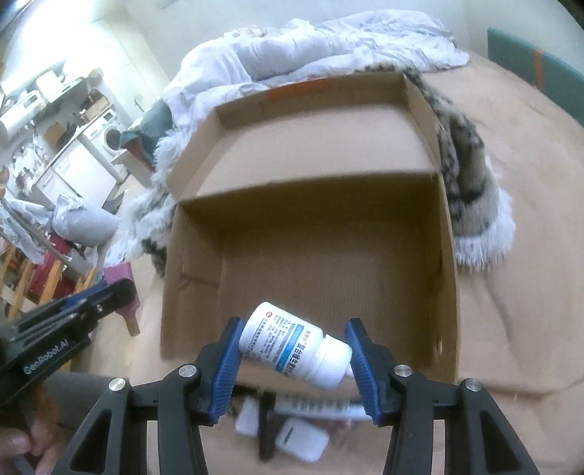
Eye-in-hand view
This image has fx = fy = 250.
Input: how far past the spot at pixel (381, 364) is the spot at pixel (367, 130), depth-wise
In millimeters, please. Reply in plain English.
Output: Seen from the camera, the spot at pixel (367, 130) lies further off than the spot at pixel (381, 364) by about 173 mm.
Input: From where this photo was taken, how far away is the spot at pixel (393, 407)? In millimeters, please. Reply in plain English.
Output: The camera sees the spot at pixel (393, 407) at a depth of 56 mm.
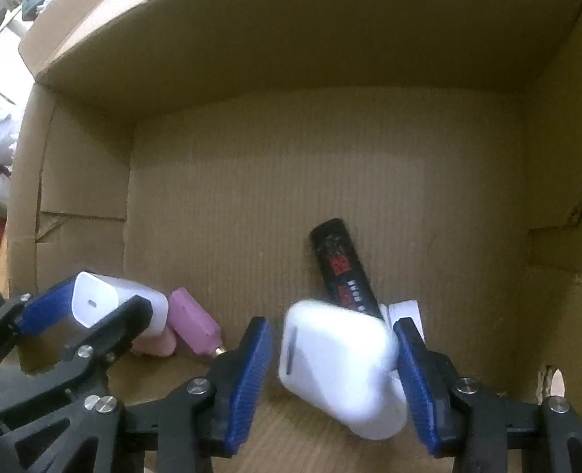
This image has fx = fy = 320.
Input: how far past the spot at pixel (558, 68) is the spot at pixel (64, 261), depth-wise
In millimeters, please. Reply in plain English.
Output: Seen from the camera, the spot at pixel (64, 261) lies further off than the spot at pixel (558, 68) by about 91 mm.
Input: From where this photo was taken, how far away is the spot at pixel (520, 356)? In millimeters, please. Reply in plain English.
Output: The camera sees the spot at pixel (520, 356) at a depth of 123 mm.
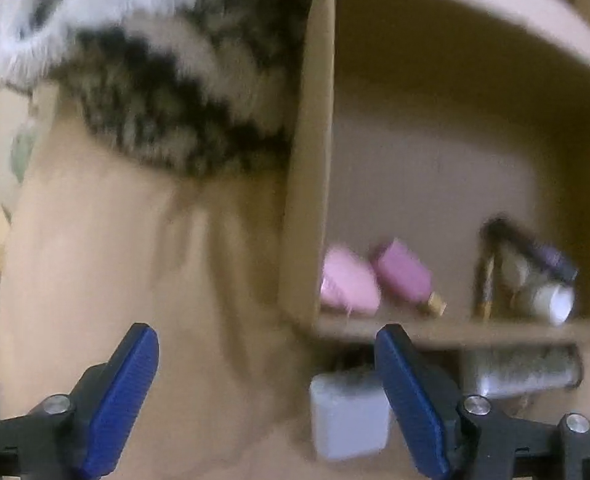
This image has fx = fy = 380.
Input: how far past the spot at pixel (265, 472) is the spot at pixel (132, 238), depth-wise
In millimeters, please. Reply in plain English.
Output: Seen from the camera, the spot at pixel (132, 238) lies further off than the spot at pixel (265, 472) by about 43 mm.
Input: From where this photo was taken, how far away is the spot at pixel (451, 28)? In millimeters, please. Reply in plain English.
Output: The camera sees the spot at pixel (451, 28) at a depth of 196 mm.
